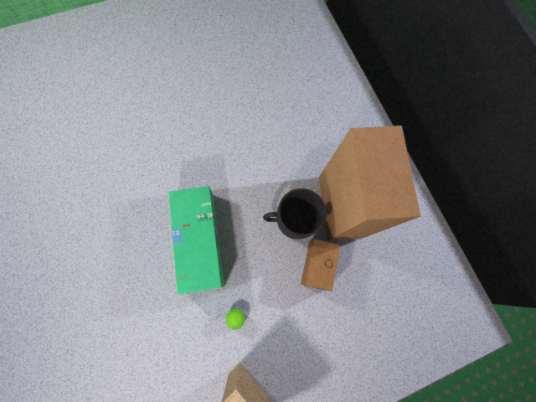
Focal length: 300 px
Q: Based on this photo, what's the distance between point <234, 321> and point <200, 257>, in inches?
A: 5.7
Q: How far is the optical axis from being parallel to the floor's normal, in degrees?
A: 15
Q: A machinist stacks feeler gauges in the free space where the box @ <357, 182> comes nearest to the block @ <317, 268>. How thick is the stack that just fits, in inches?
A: 0.5
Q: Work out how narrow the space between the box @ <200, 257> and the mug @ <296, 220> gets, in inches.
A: 4.0
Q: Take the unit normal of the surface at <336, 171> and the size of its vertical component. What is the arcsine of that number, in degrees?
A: 0
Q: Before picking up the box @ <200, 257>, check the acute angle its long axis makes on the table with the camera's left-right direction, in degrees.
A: 81
